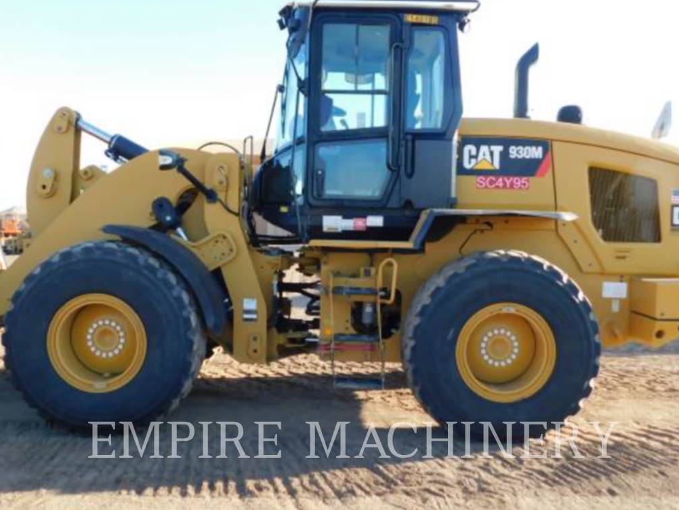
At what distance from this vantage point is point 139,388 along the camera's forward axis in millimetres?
4512

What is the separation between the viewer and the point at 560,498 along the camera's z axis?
144 inches

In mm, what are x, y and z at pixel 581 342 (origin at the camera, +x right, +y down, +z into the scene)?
(1616, 582, 4500)

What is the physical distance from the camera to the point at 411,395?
5.67 meters

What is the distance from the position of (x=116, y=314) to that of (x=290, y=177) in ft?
5.33

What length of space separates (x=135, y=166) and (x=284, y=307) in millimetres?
1616

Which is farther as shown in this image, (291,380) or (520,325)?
(291,380)

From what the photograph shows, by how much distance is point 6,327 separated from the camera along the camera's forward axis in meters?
4.54

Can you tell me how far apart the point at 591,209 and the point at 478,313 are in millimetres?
1342

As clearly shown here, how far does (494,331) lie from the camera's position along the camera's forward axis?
183 inches

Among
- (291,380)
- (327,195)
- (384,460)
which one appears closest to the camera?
(384,460)

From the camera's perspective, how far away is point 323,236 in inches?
196

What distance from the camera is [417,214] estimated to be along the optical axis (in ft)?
16.0

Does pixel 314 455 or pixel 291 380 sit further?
pixel 291 380

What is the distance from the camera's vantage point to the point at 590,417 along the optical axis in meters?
5.15

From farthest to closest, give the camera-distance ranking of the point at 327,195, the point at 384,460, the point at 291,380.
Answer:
the point at 291,380, the point at 327,195, the point at 384,460

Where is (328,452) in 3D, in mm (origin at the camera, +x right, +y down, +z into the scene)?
(-72, 1265, 4316)

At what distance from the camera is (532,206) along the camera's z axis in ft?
16.4

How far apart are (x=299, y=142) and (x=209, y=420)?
2159 mm

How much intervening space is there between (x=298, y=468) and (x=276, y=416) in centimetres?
106

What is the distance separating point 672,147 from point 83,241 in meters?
4.65

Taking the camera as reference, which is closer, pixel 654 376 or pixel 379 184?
pixel 379 184

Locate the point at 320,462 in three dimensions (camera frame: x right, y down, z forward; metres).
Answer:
(-0.12, 1.28, 4.13)
